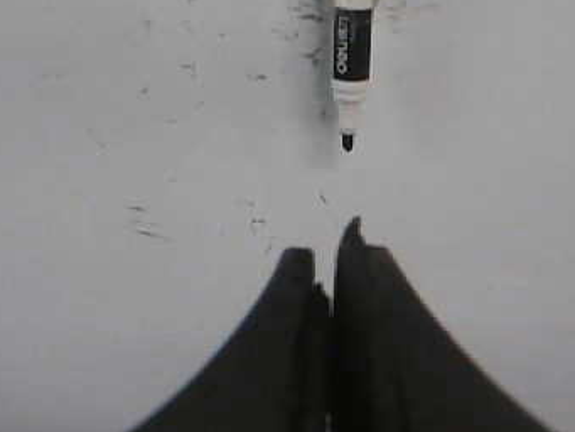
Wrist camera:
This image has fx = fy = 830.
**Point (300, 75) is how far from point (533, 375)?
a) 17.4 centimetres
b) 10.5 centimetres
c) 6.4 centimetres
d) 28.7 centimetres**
a) 17.4 centimetres

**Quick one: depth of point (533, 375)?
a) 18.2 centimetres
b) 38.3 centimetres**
b) 38.3 centimetres

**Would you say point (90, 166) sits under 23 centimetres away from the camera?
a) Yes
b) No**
b) No

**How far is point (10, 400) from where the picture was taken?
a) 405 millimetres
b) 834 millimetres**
a) 405 millimetres

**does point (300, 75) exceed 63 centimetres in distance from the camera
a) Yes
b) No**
b) No

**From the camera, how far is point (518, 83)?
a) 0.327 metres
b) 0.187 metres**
a) 0.327 metres

